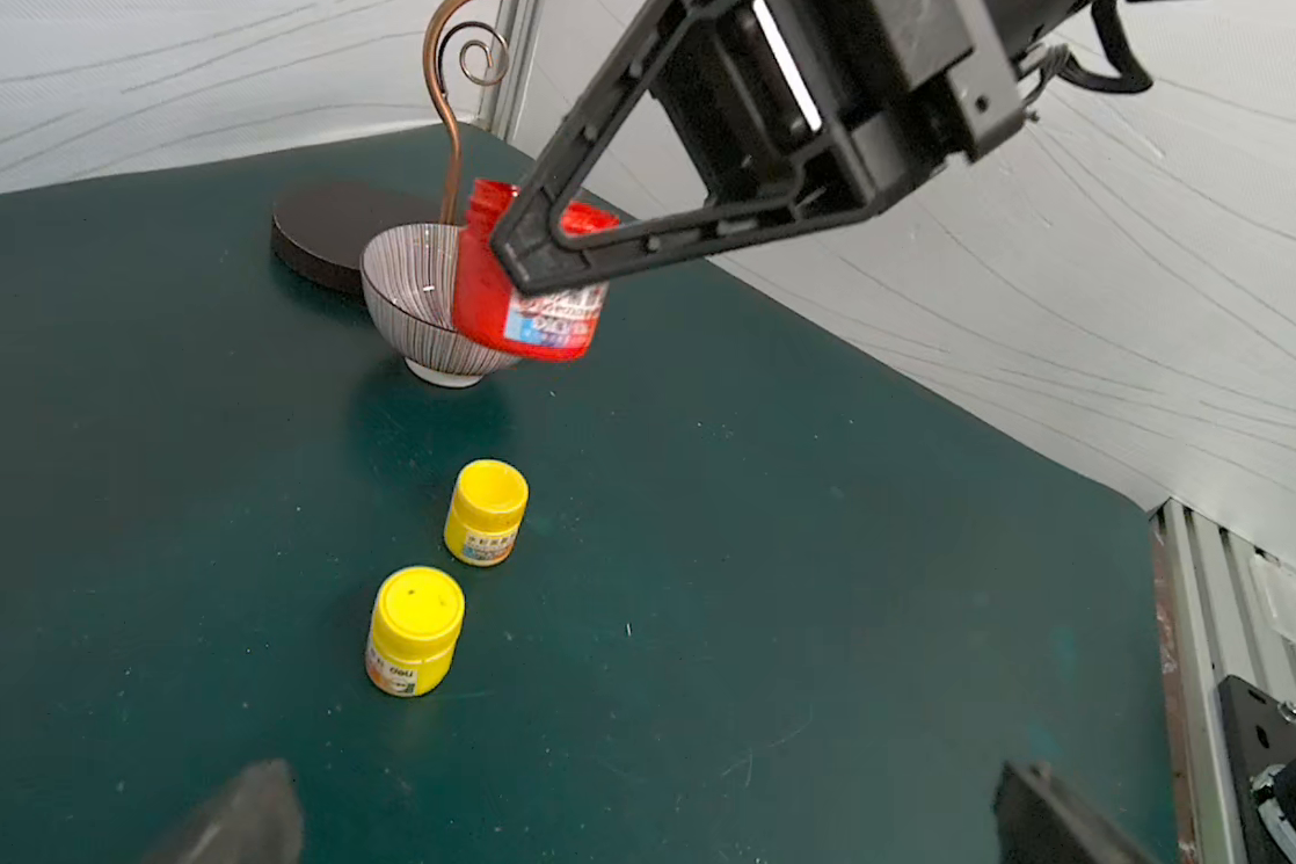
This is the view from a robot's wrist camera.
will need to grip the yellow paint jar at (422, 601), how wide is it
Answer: Roughly 3.2 centimetres
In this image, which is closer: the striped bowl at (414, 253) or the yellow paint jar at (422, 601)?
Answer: The yellow paint jar
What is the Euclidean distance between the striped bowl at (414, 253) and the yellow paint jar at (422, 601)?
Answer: Roughly 23.2 centimetres
